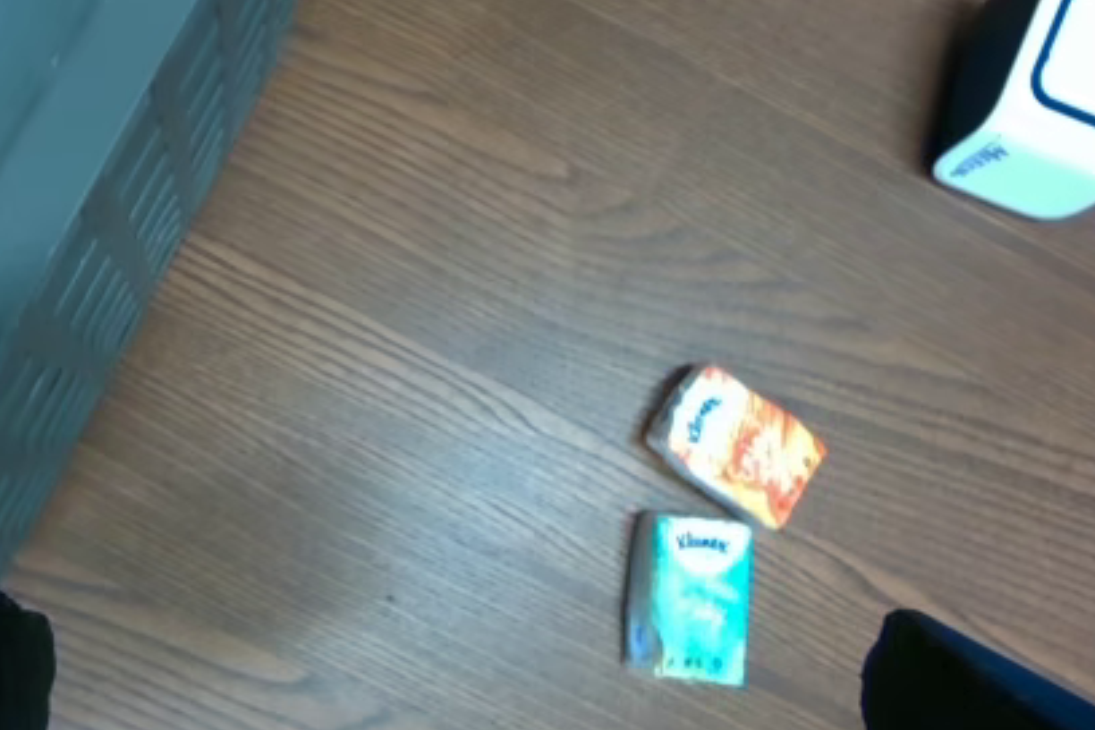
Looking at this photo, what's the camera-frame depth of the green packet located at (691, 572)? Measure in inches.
16.0 inches.
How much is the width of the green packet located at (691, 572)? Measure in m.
Maybe 0.054 meters.
